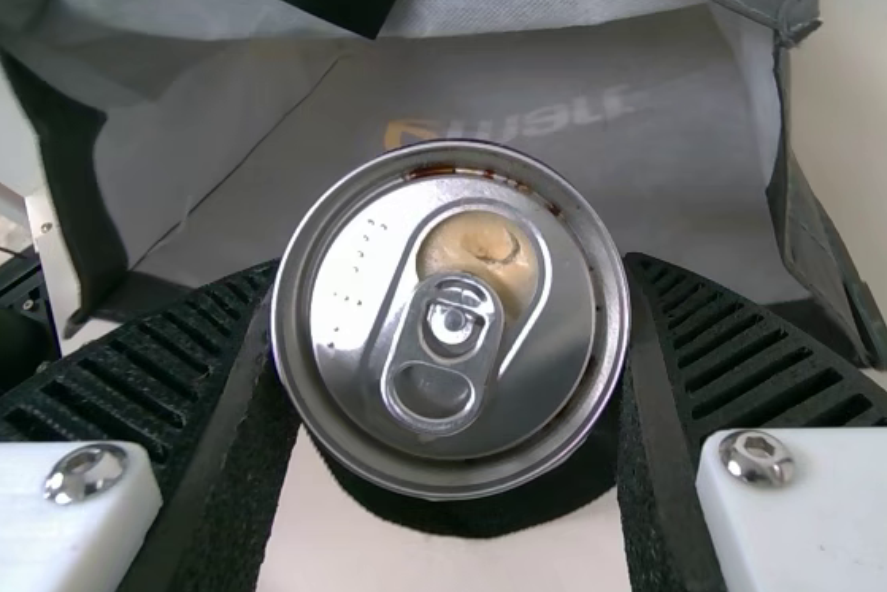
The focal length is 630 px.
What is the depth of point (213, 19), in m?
0.218
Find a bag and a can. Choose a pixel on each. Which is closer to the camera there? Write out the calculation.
Bag: at (595, 11), depth ≈ 20.4 cm
Can: at (451, 303), depth ≈ 9.4 cm
Depths: 9.4 < 20.4
Closer: can
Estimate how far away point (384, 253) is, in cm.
9.7
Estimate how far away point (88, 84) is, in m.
0.218
